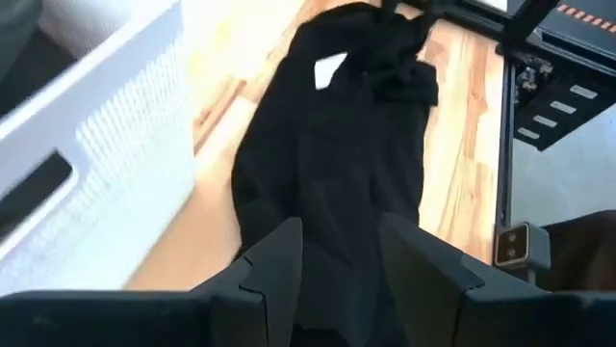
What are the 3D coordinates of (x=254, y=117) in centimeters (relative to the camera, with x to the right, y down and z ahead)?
(-7.1, -7.4, 39.3)

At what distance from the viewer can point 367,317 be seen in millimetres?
308

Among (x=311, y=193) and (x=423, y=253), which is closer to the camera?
(x=423, y=253)

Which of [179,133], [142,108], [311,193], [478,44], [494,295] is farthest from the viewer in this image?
[478,44]

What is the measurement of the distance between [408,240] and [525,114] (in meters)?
0.750

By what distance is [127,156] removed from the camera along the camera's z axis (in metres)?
0.188

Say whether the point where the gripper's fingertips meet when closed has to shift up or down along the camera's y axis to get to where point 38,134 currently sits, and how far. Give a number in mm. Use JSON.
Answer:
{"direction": "up", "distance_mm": 35}

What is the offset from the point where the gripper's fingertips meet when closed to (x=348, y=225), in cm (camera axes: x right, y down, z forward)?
(3.2, 3.5, 23.9)

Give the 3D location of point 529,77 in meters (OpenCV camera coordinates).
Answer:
(0.431, -0.194, 0.607)

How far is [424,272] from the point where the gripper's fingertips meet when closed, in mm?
42

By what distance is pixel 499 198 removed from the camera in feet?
1.354

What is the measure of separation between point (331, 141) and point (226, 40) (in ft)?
0.747

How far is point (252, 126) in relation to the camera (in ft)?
1.267

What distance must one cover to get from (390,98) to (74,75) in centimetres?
38.1

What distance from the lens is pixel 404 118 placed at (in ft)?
1.410

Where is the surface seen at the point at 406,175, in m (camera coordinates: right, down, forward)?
(0.121, 0.000, 0.393)

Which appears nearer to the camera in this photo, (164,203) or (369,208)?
(164,203)

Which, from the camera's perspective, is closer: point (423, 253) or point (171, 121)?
point (423, 253)

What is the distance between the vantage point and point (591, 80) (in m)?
0.570

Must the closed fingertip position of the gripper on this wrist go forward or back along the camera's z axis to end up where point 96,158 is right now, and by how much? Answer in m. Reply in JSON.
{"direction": "forward", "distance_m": 0.051}

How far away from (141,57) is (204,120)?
9.31 inches

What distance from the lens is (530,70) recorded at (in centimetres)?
59.7

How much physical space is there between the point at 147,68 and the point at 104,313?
16.2cm

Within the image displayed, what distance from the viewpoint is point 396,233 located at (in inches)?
3.42

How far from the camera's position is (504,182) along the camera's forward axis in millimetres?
427

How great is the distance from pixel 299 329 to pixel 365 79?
331 mm

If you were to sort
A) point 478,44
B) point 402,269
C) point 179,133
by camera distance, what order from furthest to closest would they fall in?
point 478,44 > point 179,133 > point 402,269
